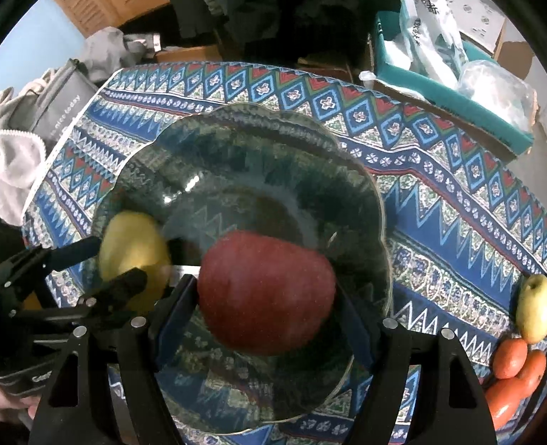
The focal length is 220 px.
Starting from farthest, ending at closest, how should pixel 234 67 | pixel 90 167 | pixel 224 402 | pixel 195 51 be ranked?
1. pixel 195 51
2. pixel 90 167
3. pixel 234 67
4. pixel 224 402

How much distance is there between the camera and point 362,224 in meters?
0.12

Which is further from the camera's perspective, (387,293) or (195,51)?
(195,51)

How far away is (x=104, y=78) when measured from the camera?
0.44 m

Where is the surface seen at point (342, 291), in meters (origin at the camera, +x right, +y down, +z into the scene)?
(0.032, 0.032, 0.094)

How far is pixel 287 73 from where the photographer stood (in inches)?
7.97

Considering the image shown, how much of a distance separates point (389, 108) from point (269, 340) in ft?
0.71

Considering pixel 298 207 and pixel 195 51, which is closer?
pixel 298 207

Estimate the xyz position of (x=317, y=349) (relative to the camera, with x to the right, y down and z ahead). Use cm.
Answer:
(2.9, 8.1, 12.2)

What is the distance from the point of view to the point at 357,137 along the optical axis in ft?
0.59

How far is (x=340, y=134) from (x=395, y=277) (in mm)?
132

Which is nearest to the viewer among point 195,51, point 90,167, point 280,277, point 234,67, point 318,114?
point 280,277

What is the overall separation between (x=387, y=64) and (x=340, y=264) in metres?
0.29

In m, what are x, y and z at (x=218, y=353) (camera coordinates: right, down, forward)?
(-0.043, 0.106, 0.151)

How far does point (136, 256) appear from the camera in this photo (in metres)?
0.13

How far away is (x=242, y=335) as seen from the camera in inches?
3.34

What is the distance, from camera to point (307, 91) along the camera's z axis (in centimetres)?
19.3

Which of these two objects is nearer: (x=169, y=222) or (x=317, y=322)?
(x=317, y=322)

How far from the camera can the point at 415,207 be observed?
132mm

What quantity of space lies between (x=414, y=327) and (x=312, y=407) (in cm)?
8.8

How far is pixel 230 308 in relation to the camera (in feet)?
0.28

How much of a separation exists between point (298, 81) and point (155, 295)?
0.24 meters

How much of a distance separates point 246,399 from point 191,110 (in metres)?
0.30
